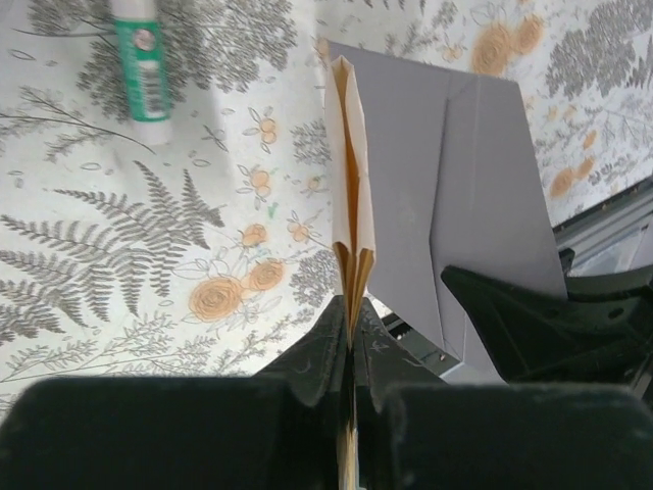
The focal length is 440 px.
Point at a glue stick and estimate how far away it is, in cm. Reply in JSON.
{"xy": [158, 133], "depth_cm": 24.7}
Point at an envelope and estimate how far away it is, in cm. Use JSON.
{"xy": [455, 183], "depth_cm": 24.2}
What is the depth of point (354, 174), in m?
0.12
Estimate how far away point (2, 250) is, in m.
0.24
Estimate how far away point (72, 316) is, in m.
0.28
